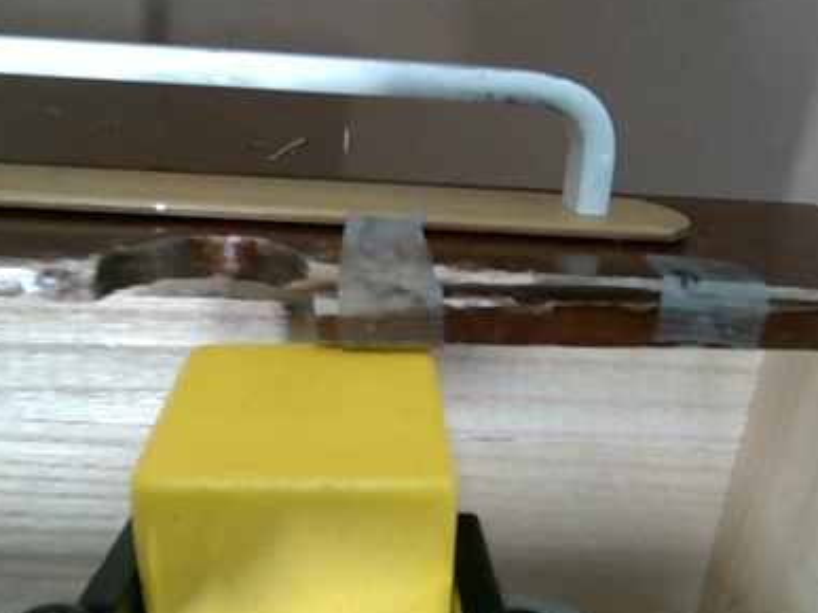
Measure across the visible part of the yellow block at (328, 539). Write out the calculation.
True size: about 5.1 cm
Edges: (134, 539), (455, 539)
Size in the image = 455 - 134 = 321 px
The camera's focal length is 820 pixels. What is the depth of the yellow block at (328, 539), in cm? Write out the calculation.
Distance = focal length * true size / size in the image = 820 * 5.1 / 321 = 13.0 cm
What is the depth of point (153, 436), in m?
0.138
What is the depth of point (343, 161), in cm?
33.5
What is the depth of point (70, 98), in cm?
32.2
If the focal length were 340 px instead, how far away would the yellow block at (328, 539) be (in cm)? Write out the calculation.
Distance = focal length * true size / size in the image = 340 * 5.1 / 321 = 5.4 cm
